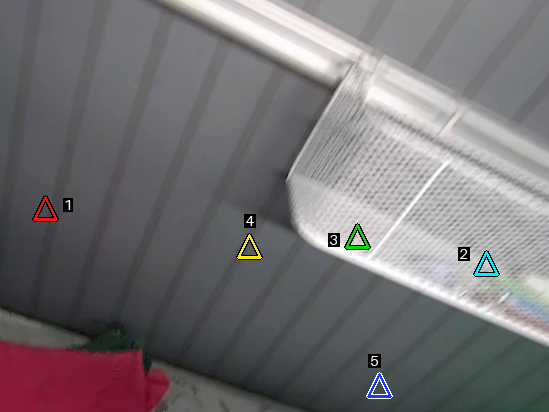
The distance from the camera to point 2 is 43 centimetres.
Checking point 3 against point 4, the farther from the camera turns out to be point 4.
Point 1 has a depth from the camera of 51 centimetres.
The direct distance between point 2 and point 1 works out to 46 centimetres.
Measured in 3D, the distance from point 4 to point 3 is 19 centimetres.
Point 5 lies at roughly 71 centimetres from the camera.
